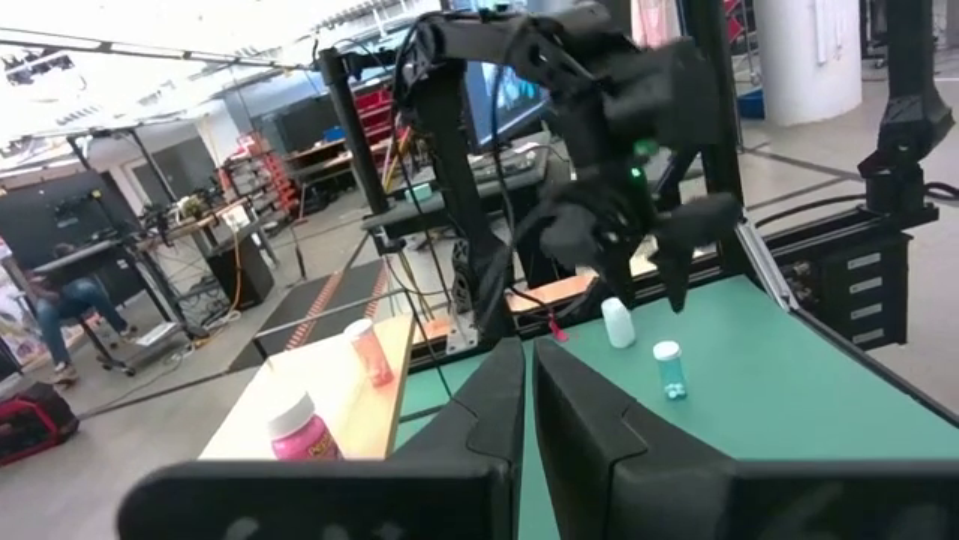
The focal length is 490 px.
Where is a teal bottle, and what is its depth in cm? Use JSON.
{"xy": [670, 369], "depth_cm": 52.3}
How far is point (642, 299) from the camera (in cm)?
71.5
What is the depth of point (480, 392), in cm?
7.7
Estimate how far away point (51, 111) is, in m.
4.021
